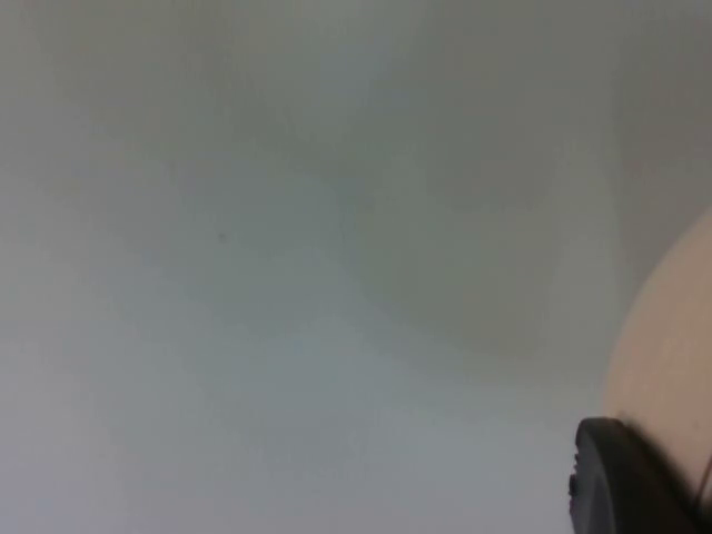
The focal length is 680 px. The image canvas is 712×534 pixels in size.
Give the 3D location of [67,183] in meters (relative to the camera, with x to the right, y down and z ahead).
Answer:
(-0.086, -0.028, 0.203)

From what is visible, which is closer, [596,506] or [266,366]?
[596,506]

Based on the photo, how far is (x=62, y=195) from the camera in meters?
0.20

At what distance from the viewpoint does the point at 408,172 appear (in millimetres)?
207

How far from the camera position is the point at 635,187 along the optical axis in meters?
0.22

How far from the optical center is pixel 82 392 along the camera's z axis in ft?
0.71

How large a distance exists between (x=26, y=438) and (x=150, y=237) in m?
0.08

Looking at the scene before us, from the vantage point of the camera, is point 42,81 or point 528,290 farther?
point 528,290

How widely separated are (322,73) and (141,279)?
8.3cm

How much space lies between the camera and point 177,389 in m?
0.22

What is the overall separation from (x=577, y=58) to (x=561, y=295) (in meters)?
0.07

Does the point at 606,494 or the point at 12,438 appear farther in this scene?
the point at 12,438

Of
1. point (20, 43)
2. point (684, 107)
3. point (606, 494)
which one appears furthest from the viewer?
point (684, 107)

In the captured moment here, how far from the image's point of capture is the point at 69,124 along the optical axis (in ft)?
0.66

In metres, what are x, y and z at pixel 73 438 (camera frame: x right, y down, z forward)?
(-0.091, 0.051, 0.220)

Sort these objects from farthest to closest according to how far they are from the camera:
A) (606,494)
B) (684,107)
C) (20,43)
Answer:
(684,107) > (20,43) > (606,494)

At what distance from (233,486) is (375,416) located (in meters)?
0.05

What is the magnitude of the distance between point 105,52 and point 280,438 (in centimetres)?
13.0

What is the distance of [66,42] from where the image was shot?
19.5 cm

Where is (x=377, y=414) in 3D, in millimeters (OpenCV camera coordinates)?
(6, 45, 227)

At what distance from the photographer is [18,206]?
0.667ft

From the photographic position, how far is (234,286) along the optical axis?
0.21 meters

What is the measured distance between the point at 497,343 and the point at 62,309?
0.14 meters
